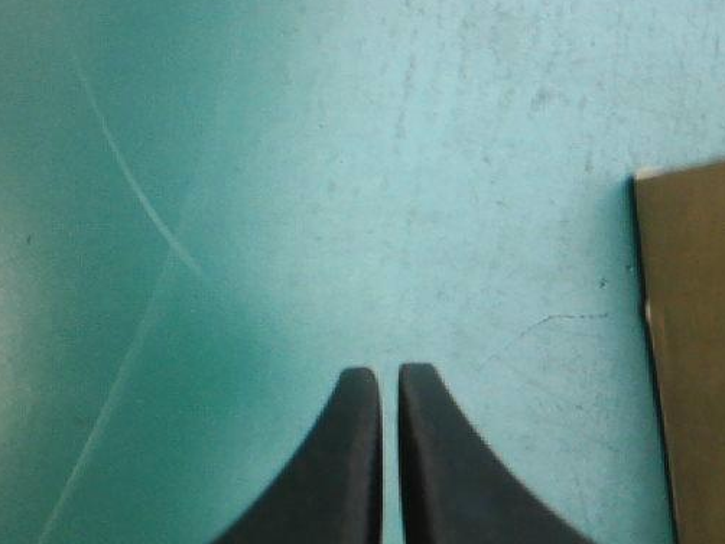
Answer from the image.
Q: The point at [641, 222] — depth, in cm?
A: about 28.6cm
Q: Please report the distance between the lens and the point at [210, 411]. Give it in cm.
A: about 25.2cm
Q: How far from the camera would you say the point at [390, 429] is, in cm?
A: about 25.9cm
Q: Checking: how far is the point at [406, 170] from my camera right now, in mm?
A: about 269mm
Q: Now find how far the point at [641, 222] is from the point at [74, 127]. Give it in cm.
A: about 21.6cm
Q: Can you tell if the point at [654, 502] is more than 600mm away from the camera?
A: no
